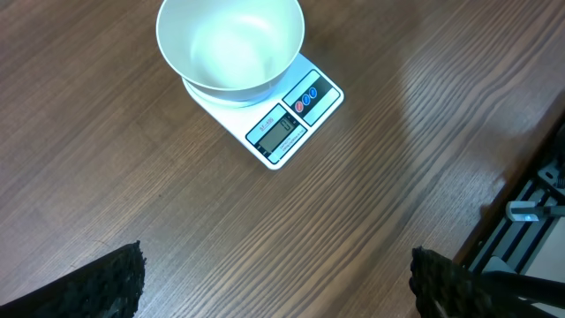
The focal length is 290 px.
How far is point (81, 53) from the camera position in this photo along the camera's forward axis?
41.5 cm

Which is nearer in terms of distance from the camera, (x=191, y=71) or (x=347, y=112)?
(x=191, y=71)

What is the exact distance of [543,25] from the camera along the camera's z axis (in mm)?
471

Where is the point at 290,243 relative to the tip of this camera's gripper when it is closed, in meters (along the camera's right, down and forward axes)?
(0.009, 0.074, 0.274)

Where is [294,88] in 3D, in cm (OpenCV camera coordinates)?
(1.5, -9.8, 39.5)

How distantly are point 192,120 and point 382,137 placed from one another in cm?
27.0

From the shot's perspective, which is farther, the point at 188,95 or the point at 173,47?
the point at 188,95

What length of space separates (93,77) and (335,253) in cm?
41.8

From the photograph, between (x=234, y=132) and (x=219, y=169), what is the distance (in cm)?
5.5

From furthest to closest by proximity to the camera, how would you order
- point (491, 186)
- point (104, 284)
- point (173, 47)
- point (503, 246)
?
point (491, 186)
point (503, 246)
point (173, 47)
point (104, 284)

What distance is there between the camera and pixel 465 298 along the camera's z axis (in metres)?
0.07

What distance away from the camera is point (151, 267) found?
353mm

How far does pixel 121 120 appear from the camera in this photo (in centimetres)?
39.5

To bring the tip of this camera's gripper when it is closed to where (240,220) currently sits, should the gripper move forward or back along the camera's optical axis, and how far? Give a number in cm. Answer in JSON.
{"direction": "forward", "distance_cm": 27.7}

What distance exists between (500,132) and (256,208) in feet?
1.24

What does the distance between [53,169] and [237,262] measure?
0.898ft

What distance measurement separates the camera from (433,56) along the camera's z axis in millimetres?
446

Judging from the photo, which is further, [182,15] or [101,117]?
[101,117]

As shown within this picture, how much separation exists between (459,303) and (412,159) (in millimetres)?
361

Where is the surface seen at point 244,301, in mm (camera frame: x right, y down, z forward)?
(-48, 174, 350)

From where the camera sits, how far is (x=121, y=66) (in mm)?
413

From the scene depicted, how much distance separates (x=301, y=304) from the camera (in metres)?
0.35

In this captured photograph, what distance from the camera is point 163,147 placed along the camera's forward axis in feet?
1.28

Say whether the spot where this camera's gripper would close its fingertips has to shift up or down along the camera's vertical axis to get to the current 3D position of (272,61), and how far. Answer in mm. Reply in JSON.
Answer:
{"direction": "up", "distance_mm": 164}

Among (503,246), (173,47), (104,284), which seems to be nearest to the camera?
(104,284)

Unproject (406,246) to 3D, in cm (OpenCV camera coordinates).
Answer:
(16.3, 11.5, 37.7)

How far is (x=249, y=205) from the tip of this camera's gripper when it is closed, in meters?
0.29
